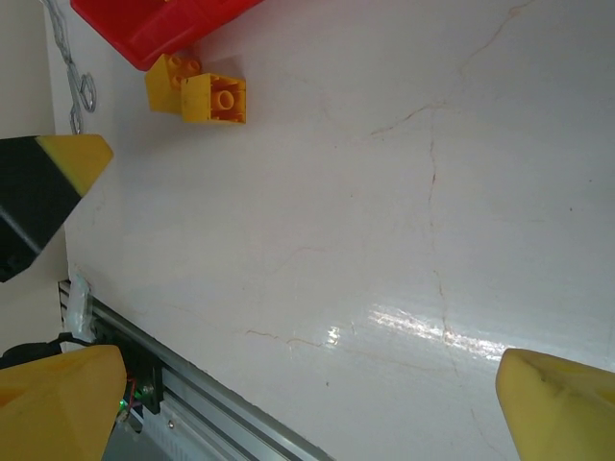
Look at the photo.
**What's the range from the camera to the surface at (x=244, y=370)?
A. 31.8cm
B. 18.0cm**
A

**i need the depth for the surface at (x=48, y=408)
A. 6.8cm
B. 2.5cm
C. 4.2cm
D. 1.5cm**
A

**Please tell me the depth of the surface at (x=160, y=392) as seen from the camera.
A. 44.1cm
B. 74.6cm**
A

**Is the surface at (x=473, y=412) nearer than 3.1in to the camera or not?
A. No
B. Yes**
A

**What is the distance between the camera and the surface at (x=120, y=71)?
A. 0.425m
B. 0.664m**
A

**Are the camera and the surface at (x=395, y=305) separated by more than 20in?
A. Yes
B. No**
B

